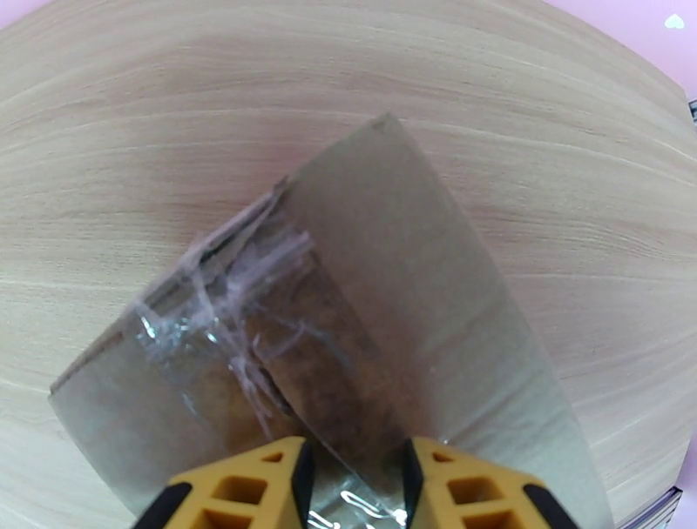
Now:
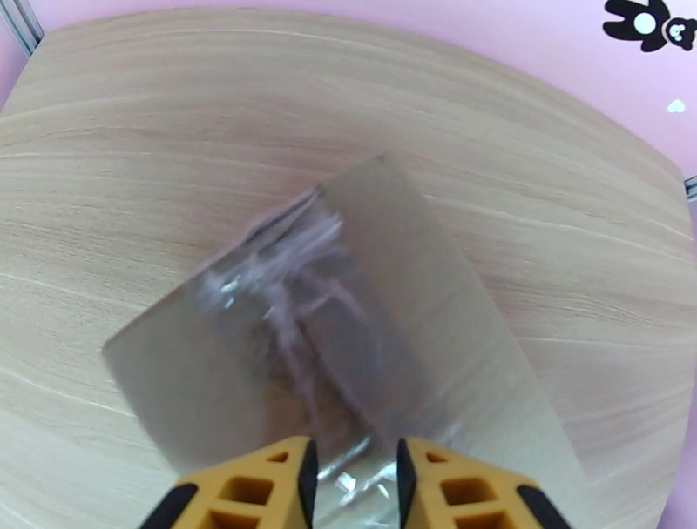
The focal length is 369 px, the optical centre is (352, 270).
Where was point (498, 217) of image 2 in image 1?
[482, 137]
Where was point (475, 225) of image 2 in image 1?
[454, 148]
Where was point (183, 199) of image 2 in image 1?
[123, 164]
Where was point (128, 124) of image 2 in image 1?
[67, 101]
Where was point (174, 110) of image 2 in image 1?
[110, 75]
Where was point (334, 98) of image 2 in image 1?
[278, 28]
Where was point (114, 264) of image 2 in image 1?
[66, 247]
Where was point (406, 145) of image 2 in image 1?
[364, 67]
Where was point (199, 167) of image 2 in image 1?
[137, 127]
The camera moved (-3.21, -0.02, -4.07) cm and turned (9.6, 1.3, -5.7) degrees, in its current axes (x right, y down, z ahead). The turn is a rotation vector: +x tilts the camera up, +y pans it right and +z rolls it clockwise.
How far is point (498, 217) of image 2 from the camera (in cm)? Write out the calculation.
In image 1: (482, 137)
Lens distortion: too large to triangulate
Depth ≈ 32.8 cm
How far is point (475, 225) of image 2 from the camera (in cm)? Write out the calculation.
In image 1: (454, 148)
Lens distortion: too large to triangulate
Depth ≈ 32.1 cm
